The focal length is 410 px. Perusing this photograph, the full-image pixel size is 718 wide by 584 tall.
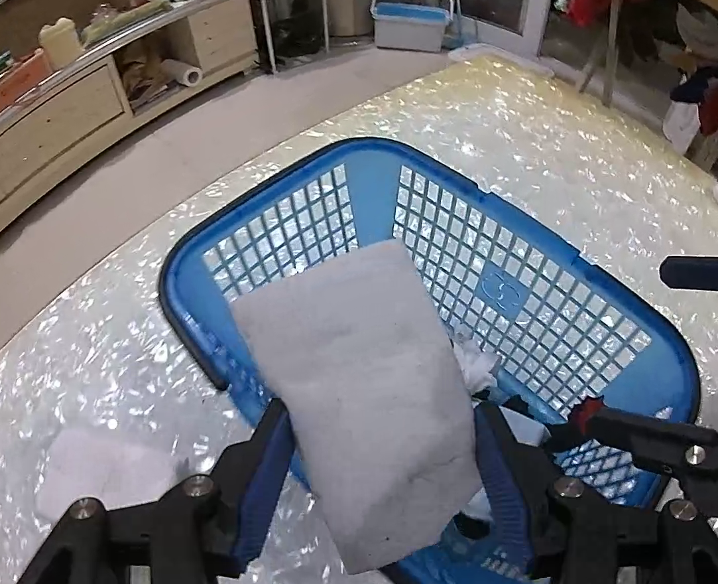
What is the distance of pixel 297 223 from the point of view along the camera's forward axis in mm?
265

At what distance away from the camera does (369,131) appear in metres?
0.49

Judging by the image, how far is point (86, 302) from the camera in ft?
1.18

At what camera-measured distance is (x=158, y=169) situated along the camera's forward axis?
118.6cm

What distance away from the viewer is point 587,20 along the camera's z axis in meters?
0.64

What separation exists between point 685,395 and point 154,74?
1.84 meters

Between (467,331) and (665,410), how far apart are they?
6.52 inches

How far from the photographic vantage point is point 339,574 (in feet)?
0.73

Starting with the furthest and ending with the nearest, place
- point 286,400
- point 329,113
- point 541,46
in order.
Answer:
point 541,46 > point 329,113 > point 286,400

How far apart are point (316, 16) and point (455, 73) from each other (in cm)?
135.6

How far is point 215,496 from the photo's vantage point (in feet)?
0.23

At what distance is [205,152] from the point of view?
1.22 meters

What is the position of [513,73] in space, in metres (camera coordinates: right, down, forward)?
(0.263, -0.383, 0.597)

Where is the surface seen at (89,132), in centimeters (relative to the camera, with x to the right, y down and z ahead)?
(-98.0, -57.5, 114.8)

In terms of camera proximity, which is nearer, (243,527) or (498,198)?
(243,527)

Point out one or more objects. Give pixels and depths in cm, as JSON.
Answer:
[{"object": "grey folded cloth", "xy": [368, 394], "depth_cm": 10.6}, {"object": "white towel", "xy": [103, 470], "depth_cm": 23.3}, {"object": "desk", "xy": [574, 148], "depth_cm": 46.9}, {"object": "basket", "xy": [547, 255], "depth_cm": 20.9}]

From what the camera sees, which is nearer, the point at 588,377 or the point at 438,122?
the point at 588,377

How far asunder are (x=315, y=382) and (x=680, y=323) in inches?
15.42
